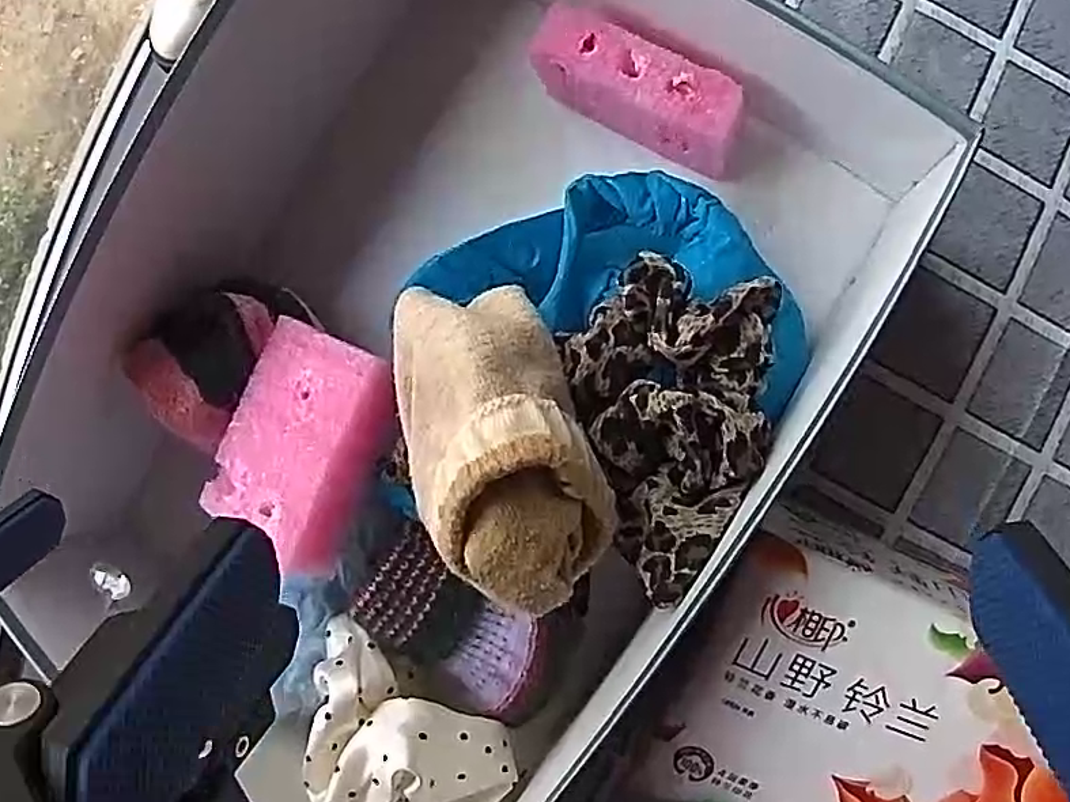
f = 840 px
If the robot grabbed the tissue pack when it meant to grab the flat pink sponge, did it err to the left or right? Answer in JSON.
Answer:
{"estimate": "right"}
Drawing a vertical divider line midway between the leopard scrunchie @ column 681, row 403 and the flat pink sponge, which side of it is the flat pink sponge on, left or right? Answer in JSON.
Answer:
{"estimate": "left"}
Suppose the beige sock @ column 498, row 443 is pushed on its left side, camera view. Does it slide toward the tissue pack? Answer in JSON.
Answer:
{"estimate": "yes"}
If fog creeps into the image from the top edge, which of the tissue pack or the beige sock @ column 498, row 443 is swallowed first? Answer in JSON.
Answer:
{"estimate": "the beige sock"}
If a detector's box slid from the beige sock @ column 498, row 443 onto the leopard scrunchie @ column 681, row 403 by mistake, did it slide right or left? Answer in JSON.
Answer:
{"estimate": "right"}
